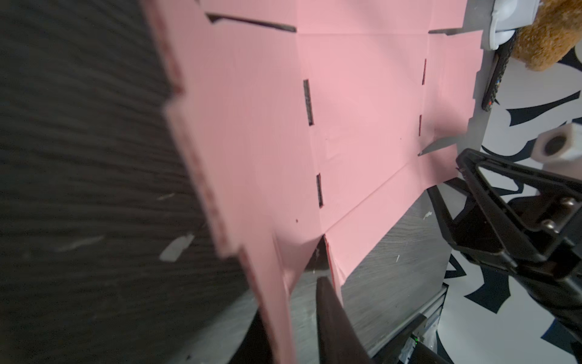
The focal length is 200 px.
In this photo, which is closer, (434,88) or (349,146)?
(349,146)

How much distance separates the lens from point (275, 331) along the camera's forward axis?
0.069 m

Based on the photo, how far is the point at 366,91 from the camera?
119 mm

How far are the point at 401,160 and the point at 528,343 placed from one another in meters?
0.577

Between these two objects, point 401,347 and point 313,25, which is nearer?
point 313,25

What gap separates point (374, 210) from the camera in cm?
15.6

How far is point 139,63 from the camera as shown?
0.183 feet

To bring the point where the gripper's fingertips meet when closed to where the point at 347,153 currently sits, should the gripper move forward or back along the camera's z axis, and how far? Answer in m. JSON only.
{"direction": "forward", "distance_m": 0.022}

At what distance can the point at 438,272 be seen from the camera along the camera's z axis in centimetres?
43.0

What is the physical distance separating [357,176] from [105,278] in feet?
0.398

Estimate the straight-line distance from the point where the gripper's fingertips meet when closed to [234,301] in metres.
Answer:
0.029

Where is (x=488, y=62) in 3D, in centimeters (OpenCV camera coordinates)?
(34.0, -18.7, 35.9)

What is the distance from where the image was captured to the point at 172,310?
0.076m

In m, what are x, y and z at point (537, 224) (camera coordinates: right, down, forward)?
(0.167, 0.033, 0.141)

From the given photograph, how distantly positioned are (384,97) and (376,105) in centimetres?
1.2

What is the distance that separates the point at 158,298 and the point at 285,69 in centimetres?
9.2

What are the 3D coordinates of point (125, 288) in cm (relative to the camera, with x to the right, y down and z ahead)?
(-5.5, 3.4, 6.5)

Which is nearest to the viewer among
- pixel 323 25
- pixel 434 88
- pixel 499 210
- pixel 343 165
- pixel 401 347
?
pixel 323 25

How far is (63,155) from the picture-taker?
1.97 inches

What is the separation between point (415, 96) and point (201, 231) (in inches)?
7.15

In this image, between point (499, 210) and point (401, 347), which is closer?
point (499, 210)

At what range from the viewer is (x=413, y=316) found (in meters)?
0.343

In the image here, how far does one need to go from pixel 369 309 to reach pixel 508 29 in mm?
453

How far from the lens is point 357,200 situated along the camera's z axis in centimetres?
13.5

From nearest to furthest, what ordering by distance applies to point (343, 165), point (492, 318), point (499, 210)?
1. point (343, 165)
2. point (499, 210)
3. point (492, 318)

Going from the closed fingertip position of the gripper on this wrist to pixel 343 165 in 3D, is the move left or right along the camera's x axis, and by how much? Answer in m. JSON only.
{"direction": "right", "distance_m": 0.027}

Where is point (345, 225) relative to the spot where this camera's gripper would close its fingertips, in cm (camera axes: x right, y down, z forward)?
(3.1, -2.0, 3.7)
